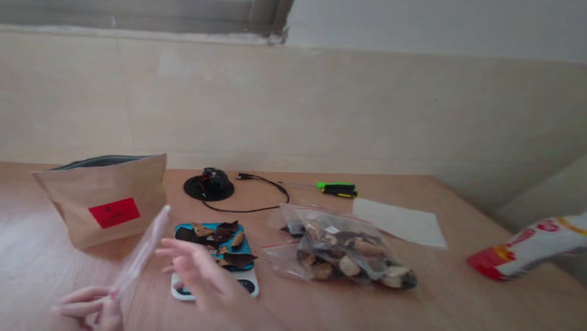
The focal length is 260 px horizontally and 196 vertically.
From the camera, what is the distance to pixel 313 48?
582 mm

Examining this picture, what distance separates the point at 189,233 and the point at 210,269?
0.225 m

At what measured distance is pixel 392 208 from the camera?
70.2 centimetres

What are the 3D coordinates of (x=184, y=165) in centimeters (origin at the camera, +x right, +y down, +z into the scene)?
(-28.8, -0.5, 66.8)

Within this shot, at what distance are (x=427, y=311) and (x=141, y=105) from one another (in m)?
0.724

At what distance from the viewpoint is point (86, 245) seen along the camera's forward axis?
343mm

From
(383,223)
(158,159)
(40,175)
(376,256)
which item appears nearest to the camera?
(40,175)

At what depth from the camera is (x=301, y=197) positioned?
25.94 inches

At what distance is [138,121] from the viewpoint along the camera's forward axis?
565mm

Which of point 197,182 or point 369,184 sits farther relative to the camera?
point 369,184

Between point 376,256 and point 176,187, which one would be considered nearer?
point 376,256

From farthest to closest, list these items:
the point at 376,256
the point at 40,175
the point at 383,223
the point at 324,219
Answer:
the point at 383,223 > the point at 324,219 > the point at 376,256 > the point at 40,175

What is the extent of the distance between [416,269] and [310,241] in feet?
0.727

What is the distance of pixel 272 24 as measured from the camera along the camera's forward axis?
1.740ft

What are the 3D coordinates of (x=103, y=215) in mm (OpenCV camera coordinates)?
(-279, 97, 321)

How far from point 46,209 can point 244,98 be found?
53.7cm

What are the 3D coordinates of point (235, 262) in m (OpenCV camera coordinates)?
(-0.085, 0.203, 0.386)

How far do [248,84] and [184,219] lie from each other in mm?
396

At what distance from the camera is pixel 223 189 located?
0.599 m

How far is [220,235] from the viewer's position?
1.413 ft

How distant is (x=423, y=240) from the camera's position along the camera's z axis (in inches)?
24.01

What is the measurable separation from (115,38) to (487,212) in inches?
43.53
